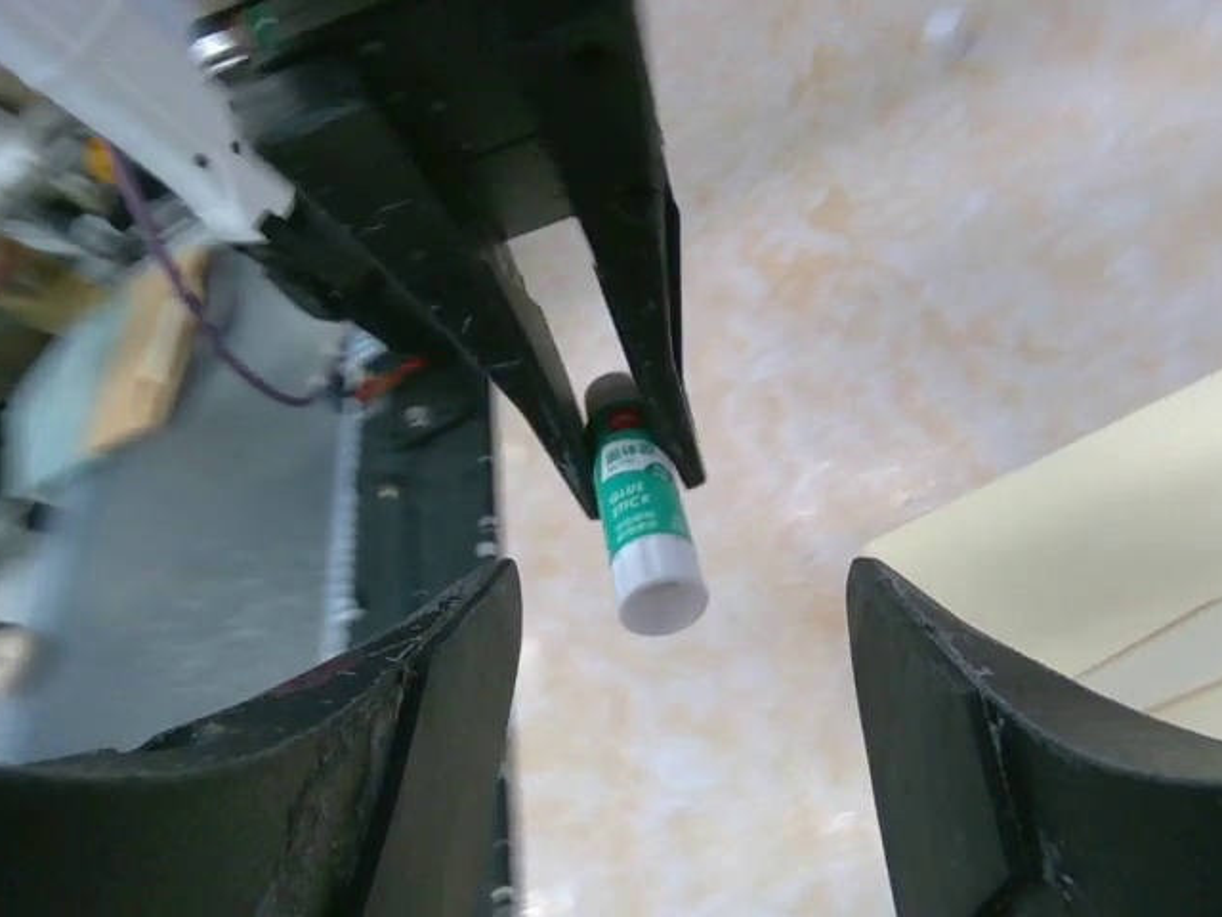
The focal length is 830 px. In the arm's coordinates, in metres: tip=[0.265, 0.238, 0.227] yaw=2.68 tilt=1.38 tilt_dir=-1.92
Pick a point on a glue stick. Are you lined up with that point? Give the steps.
Glue stick: at (648, 543)
Spot straight below the gripper: (973, 748)
Offset right in the image ≈ -0.017 m
Offset up in the image ≈ 0.015 m
Image right, in the arm's axes = (cos(yaw), sin(yaw)) = (cos(2.68), sin(2.68)) = (-0.895, 0.445)
Image up, in the arm's axes = (-sin(yaw), cos(yaw)) = (-0.445, -0.895)
Move = offset right × image right + offset up × image up = -0.017 × (-0.895, 0.445) + 0.015 × (-0.445, -0.895) = (0.009, -0.021) m
Target = tip + move = (0.265, 0.238) + (0.009, -0.021) = (0.274, 0.217) m
Length of the move = √(0.009² + (-0.021)²) = 0.023 m
Lined up (within 0.02 m)? 0.023 ≥ 0.02, so no
